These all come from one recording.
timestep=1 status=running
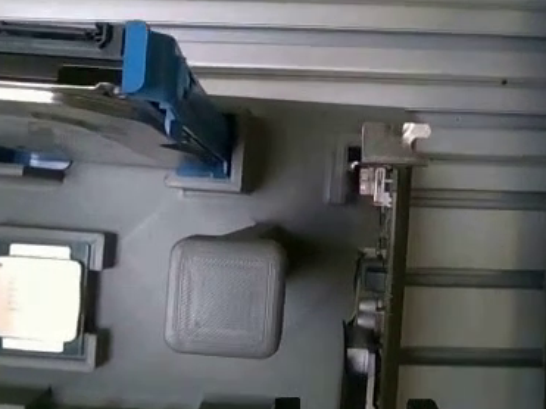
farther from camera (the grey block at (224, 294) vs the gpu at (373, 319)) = the gpu
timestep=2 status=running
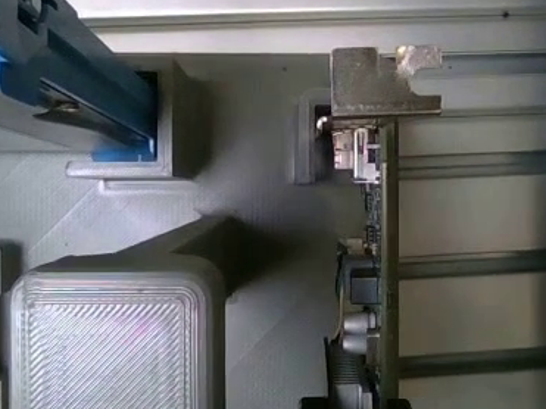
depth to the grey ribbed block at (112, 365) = 8.0 centimeters
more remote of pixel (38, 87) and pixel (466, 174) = pixel (466, 174)
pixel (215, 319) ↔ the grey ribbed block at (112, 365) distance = 1.5 centimeters
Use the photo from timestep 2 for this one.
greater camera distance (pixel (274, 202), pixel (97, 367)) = pixel (274, 202)
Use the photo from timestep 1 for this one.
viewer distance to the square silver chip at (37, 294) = 27.6 centimeters
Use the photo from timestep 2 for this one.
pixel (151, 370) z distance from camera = 8.0 centimeters
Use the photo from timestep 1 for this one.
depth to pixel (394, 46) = 29.0 centimeters
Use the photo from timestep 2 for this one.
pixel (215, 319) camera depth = 8.3 centimeters
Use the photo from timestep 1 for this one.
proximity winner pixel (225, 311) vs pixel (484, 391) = pixel (225, 311)
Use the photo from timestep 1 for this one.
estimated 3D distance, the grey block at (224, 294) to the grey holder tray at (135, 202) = 15.8 centimeters
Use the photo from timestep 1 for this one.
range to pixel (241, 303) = 14.4 centimeters
